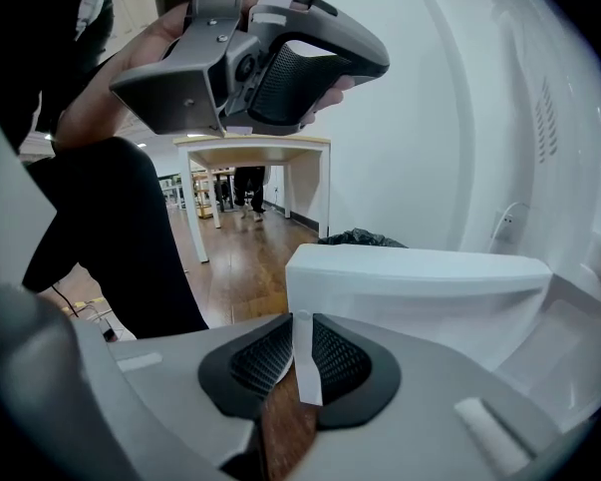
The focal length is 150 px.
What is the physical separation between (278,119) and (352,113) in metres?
0.548

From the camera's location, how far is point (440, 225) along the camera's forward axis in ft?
0.893

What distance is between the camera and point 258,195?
179.5cm

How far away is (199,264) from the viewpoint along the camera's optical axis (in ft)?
2.771

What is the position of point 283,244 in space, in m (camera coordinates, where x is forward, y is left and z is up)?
(1.102, 0.125, -0.033)

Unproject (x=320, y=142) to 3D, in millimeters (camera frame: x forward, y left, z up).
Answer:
(897, -129, 658)

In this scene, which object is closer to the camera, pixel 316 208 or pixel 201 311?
pixel 201 311

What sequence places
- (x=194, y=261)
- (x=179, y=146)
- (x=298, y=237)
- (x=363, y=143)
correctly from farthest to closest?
(x=298, y=237) → (x=194, y=261) → (x=179, y=146) → (x=363, y=143)

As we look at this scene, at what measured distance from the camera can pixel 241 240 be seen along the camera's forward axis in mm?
1216

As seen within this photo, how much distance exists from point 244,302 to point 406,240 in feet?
2.020

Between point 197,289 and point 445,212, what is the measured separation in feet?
3.131

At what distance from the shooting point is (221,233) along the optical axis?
1403 millimetres

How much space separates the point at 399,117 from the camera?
0.965 ft

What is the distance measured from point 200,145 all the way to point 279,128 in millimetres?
858

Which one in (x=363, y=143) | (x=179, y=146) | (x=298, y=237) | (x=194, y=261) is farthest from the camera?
(x=298, y=237)

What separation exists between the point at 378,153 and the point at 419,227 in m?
0.253

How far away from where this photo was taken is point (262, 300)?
581 mm

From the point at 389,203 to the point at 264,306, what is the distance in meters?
0.566

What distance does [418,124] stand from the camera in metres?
0.257

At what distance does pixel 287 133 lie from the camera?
4.18 inches

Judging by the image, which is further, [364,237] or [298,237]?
[298,237]

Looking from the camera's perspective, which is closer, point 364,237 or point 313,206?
point 364,237

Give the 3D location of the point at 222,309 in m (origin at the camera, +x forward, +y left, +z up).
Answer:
(0.530, 0.309, -0.273)
